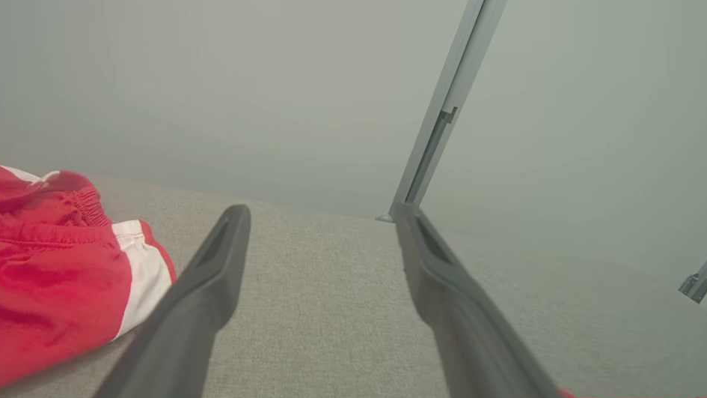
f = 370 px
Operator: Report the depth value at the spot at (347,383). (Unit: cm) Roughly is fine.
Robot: 24 centimetres
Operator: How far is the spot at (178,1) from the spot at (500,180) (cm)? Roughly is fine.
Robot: 73 centimetres
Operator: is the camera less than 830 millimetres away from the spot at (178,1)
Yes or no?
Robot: Yes
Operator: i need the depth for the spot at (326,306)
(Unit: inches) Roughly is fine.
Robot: 12 inches
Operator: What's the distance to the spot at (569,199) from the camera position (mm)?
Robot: 902 millimetres
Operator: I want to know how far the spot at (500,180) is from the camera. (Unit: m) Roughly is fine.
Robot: 0.85 metres
